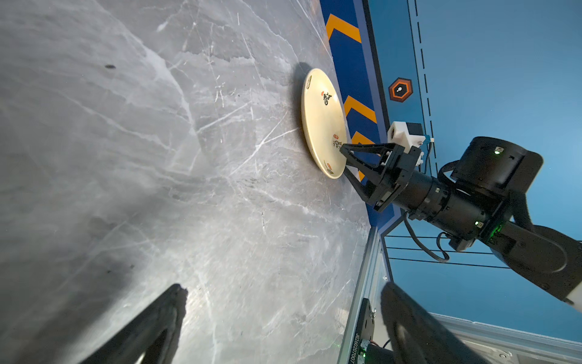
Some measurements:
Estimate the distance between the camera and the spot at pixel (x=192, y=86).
14.5 centimeters
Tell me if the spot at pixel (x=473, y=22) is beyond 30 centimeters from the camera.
yep
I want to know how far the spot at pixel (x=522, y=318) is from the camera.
48.6 centimeters
